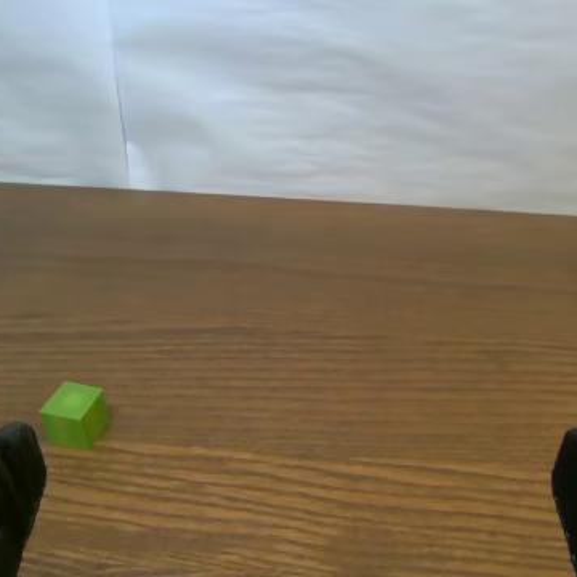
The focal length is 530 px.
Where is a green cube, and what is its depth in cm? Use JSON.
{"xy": [76, 414], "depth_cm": 29.7}
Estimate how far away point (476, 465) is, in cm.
31.1
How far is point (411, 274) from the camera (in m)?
0.496
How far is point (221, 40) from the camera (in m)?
0.542
